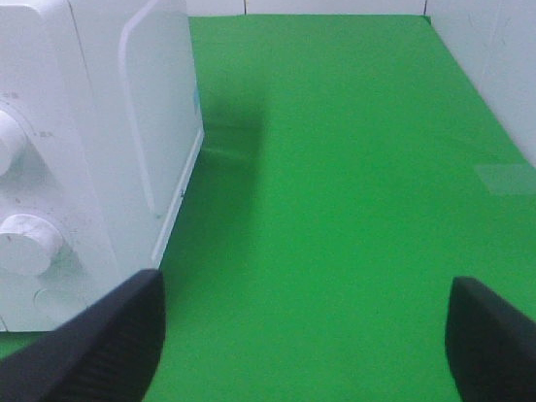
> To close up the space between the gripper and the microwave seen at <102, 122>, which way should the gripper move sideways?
left
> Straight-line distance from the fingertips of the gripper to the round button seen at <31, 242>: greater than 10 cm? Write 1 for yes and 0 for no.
1
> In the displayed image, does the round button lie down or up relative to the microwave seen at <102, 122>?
down
